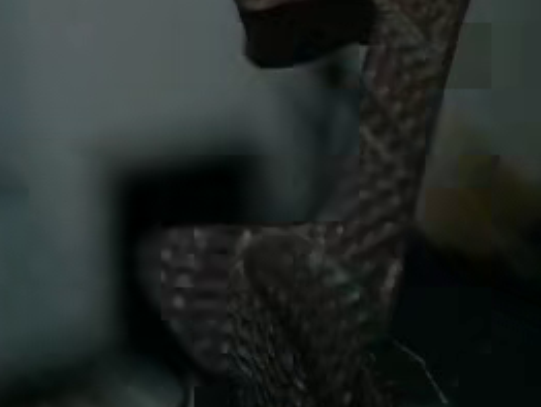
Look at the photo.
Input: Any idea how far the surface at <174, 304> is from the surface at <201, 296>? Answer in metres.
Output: 0.005 metres
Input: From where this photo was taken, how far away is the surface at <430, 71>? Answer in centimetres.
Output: 10.6 centimetres
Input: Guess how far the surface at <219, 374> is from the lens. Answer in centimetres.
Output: 8.6 centimetres
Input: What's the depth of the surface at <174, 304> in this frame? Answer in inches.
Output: 3.8 inches
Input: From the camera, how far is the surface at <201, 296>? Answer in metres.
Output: 0.094 metres
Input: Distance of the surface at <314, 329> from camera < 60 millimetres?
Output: no
